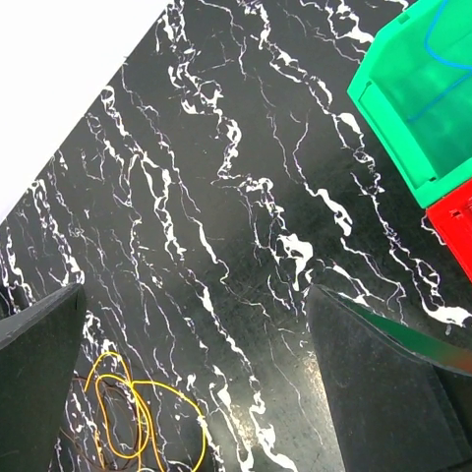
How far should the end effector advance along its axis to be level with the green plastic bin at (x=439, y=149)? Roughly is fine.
17 cm
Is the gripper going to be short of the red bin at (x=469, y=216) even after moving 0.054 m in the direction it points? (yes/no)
yes
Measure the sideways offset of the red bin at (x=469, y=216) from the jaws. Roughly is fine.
right: 19 cm
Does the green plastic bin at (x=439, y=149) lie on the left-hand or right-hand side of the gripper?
right
